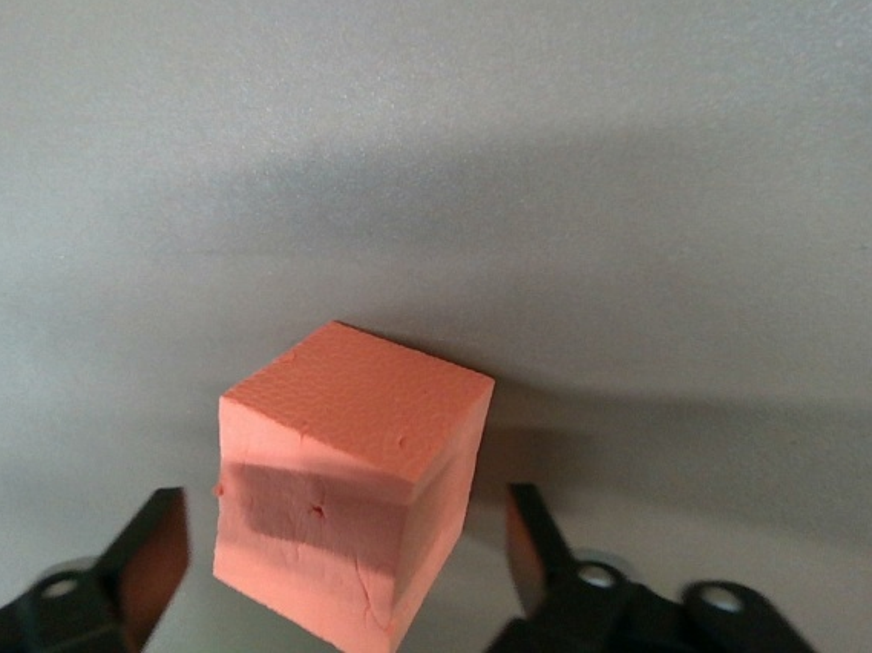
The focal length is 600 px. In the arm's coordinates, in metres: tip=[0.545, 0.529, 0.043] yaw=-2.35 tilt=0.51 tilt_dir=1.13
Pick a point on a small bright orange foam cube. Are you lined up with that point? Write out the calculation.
Small bright orange foam cube: pixel (350, 439)
Going straight down, the gripper lands at: (347, 503)
Gap right in the image: about 0.008 m
Gap up in the image: about 0.028 m
Image right, in the arm's axes = (cos(yaw), sin(yaw)) = (cos(-2.35), sin(-2.35)) = (-0.703, -0.711)
Image up, in the arm's axes = (-sin(yaw), cos(yaw)) = (0.711, -0.703)
Move = gap right * image right + gap up * image up = 0.008 * (-0.703, -0.711) + 0.028 * (0.711, -0.703) = (0.014, -0.025) m
Goal = tip + move = (0.545, 0.529) + (0.014, -0.025) = (0.559, 0.504) m
Distance to move = sqrt(0.014^2 + (-0.025)^2) = 0.029 m
Lined up (within 0.02 m)? 0.029 >= 0.02, so no
